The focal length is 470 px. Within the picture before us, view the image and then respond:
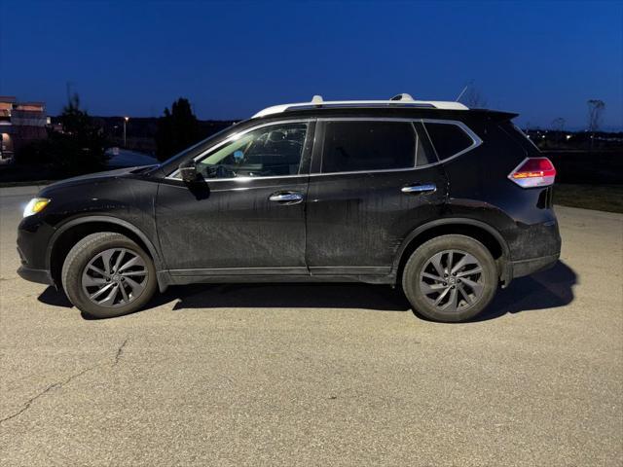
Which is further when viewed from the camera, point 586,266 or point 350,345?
point 586,266

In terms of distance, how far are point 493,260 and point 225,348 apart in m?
2.45

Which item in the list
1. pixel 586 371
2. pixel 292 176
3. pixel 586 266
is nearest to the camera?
pixel 586 371

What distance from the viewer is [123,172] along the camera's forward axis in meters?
4.57

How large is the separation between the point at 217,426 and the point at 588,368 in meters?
2.70

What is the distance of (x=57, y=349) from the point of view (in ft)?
12.2

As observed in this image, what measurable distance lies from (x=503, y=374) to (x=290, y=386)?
1524 mm

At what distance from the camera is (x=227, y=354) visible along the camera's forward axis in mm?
3631

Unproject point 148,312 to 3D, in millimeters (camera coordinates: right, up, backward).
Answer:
(-1542, -750, -4484)

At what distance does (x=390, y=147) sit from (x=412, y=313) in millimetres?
1593

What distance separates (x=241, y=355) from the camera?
362cm

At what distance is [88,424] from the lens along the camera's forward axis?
275cm

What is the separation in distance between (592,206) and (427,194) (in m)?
10.1

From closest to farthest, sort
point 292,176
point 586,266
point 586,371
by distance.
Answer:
1. point 586,371
2. point 292,176
3. point 586,266

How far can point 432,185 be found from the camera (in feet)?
13.5

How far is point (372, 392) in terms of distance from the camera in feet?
10.2

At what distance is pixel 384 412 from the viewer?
2.91 meters

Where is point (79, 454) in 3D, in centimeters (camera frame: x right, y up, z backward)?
(-122, -116, -249)

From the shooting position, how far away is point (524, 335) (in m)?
4.07

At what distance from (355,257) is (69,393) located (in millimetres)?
2423

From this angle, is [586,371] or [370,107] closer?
[586,371]

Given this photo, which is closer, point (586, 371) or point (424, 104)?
point (586, 371)

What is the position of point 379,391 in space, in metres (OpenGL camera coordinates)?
(0.45, -1.04, -3.13)
